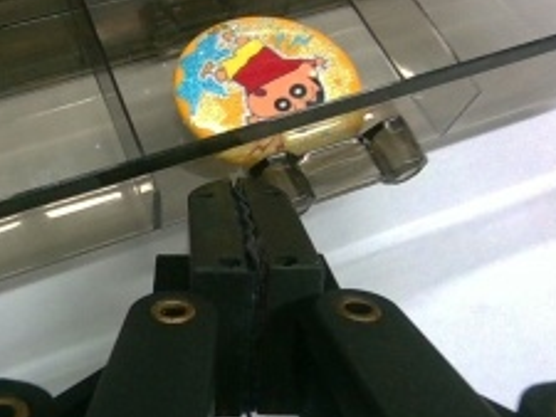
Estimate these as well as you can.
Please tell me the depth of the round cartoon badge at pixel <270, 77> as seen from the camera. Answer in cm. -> 12.4
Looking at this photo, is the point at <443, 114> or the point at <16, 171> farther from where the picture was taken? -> point at <16, 171>
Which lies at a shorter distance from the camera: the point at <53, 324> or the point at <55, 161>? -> point at <53, 324>
